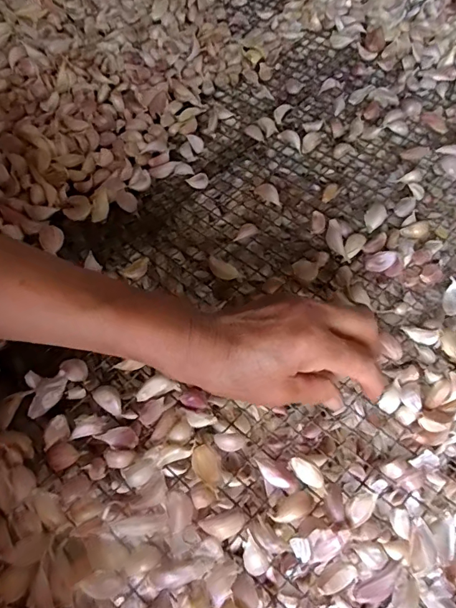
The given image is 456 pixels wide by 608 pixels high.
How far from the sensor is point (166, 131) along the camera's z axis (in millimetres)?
480

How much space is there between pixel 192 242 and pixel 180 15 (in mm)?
328

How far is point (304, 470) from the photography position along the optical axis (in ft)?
0.986

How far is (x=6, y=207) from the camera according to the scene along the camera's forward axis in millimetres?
415

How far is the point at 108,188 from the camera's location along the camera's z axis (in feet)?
1.427

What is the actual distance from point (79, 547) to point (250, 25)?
597 mm

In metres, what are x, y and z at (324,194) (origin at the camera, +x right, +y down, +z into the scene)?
(0.093, -0.107, 0.424)

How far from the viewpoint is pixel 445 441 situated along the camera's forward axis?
31.3cm

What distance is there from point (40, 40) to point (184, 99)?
182mm

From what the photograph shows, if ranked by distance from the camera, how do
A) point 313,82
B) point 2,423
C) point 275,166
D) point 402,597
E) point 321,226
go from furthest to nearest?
point 313,82, point 275,166, point 321,226, point 2,423, point 402,597

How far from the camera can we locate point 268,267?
1.315 feet

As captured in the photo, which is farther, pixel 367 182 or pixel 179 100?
pixel 179 100

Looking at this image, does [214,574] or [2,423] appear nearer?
[214,574]

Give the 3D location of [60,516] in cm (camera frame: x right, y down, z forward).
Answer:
(-11.1, 14.1, 29.2)

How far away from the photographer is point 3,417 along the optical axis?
1.034 ft

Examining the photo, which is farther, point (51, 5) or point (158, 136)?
point (51, 5)

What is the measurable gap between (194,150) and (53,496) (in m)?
0.351

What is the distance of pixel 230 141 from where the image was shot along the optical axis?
47.9 centimetres

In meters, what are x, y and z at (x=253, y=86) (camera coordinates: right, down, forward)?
(0.030, -0.255, 0.509)

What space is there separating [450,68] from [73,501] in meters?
0.566

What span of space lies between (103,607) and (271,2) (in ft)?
2.201

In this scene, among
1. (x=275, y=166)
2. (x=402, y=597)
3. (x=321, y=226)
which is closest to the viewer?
(x=402, y=597)

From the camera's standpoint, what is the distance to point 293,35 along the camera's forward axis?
21.09 inches
